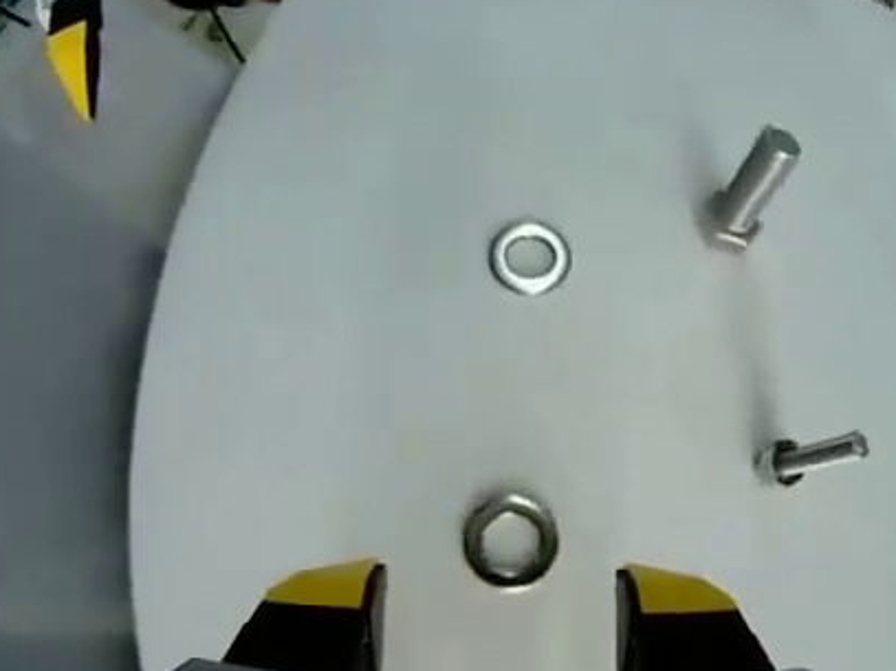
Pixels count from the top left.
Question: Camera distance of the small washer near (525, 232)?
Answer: 0.205 meters

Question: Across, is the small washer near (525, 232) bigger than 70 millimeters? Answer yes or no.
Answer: No

